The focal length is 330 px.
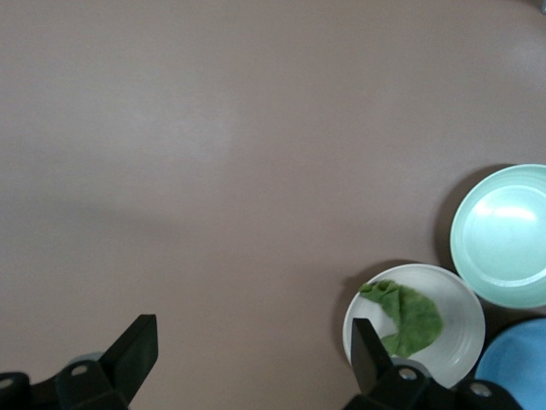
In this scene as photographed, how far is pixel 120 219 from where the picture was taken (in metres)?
0.496

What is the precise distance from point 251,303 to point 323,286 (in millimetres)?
112

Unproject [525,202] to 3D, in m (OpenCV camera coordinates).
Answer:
(0.346, -0.008, 0.452)

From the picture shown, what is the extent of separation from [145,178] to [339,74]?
318 mm

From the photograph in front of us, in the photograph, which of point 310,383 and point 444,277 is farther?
point 310,383

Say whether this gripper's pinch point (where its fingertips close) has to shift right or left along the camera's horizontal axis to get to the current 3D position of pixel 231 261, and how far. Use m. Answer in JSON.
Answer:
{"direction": "left", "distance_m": 0.055}

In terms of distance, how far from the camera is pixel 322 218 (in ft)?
1.581

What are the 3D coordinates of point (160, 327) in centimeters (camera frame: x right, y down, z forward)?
(-17.8, 18.4, 51.1)

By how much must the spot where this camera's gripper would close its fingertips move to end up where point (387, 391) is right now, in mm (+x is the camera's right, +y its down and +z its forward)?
(43, -9, -69)

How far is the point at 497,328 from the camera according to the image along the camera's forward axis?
482 millimetres

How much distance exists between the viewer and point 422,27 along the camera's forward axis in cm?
45.0

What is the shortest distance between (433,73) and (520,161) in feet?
0.575

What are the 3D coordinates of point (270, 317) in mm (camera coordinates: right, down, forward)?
(-7, 164, 501)

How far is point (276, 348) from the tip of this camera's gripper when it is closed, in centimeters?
37.3

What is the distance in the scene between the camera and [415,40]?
0.452m

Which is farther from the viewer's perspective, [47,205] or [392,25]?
[47,205]

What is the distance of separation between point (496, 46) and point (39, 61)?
0.646m

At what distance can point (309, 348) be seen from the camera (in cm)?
50.3

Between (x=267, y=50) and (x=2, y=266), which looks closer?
(x=267, y=50)

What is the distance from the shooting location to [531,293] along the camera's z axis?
0.456 meters

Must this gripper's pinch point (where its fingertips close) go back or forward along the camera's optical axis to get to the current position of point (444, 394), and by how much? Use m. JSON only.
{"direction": "back", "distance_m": 0.062}

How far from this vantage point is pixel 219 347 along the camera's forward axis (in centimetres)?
50.9

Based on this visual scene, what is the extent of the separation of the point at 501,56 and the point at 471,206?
208 millimetres

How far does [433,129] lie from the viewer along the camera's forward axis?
46.2 cm

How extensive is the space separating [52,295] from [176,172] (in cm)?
27.9
